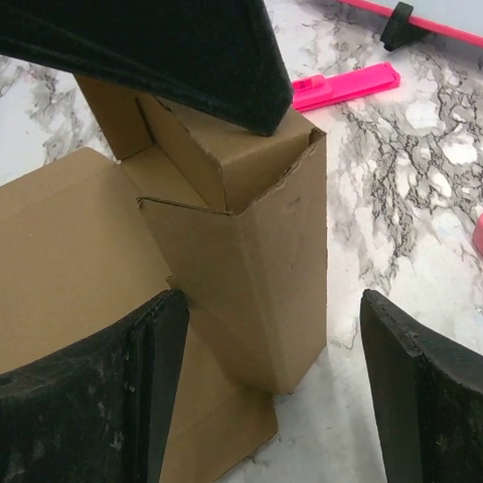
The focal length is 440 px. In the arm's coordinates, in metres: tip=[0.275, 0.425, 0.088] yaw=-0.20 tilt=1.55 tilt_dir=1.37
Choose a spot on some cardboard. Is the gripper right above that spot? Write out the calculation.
Cardboard: at (238, 231)
Going straight down, the gripper lands at: (272, 299)
Gap right in the image: about -0.002 m
Gap up in the image: about -0.009 m (measured in the arm's xy plane; from this camera angle, the point appears above the landing spot)
Image right, in the arm's axes = (cos(yaw), sin(yaw)) = (cos(-0.20), sin(-0.20)) = (0.980, -0.199)
Image up, in the arm's axes = (-sin(yaw), cos(yaw)) = (0.199, 0.980)
Move = gap right * image right + gap up * image up = -0.002 * (0.980, -0.199) + (-0.009) * (0.199, 0.980) = (-0.004, -0.008) m
New position = tip + move = (0.275, 0.425) + (-0.004, -0.008) = (0.271, 0.417) m
Length of the move = sqrt((-0.004)^2 + (-0.008)^2) = 0.009 m
Lined up (within 0.02 m)? 0.009 < 0.02, so yes
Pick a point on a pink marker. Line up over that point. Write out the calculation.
Pink marker: at (321, 91)
Going straight down, the gripper lands at: (272, 299)
Gap right in the image: about 0.027 m
Gap up in the image: about 0.209 m
Image right, in the arm's axes = (cos(yaw), sin(yaw)) = (cos(-0.20), sin(-0.20)) = (0.980, -0.199)
Image up, in the arm's axes = (-sin(yaw), cos(yaw)) = (0.199, 0.980)
Move = gap right * image right + gap up * image up = 0.027 * (0.980, -0.199) + 0.209 * (0.199, 0.980) = (0.068, 0.199) m
New position = tip + move = (0.275, 0.425) + (0.068, 0.199) = (0.343, 0.624) m
Length of the move = sqrt(0.068^2 + 0.199^2) = 0.210 m
Lined up before the move (within 0.02 m)? 0.210 >= 0.02, so no
